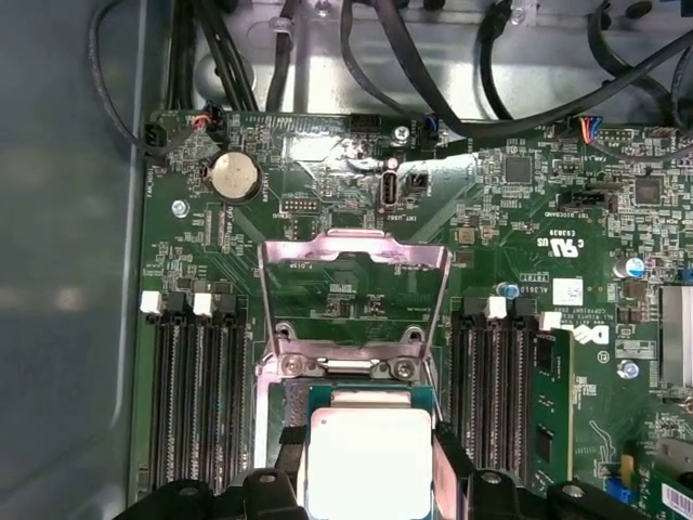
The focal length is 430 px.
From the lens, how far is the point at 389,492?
146 mm

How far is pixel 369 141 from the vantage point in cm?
18.8

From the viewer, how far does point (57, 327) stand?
0.136 m

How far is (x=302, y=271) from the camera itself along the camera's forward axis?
0.185m

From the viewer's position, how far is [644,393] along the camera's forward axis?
18.3 cm

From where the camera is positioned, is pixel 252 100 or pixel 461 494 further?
pixel 252 100

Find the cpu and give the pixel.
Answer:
[368,467]

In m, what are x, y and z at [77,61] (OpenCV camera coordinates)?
(-0.088, -0.067, 0.141)

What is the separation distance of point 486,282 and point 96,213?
157 mm

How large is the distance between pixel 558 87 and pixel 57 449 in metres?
0.251

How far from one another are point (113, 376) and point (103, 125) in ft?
0.319

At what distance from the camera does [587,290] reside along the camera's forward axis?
18.6 cm

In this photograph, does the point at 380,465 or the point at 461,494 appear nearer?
the point at 461,494

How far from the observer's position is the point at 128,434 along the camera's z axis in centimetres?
17.9

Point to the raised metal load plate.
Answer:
(351, 258)

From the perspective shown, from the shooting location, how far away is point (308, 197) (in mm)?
187

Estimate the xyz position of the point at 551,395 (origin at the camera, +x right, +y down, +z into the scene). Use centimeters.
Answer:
(7.9, 5.0, 16.2)

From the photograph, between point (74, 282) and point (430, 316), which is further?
point (430, 316)

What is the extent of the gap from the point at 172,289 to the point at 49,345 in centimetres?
5.7
